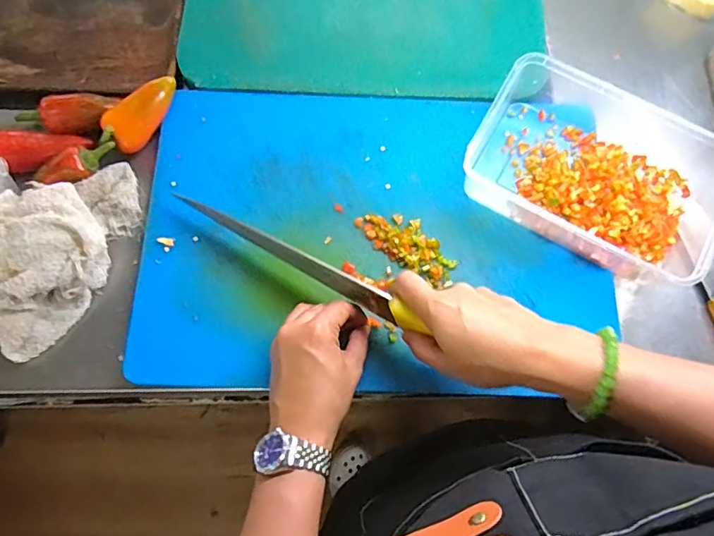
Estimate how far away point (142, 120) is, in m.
0.507
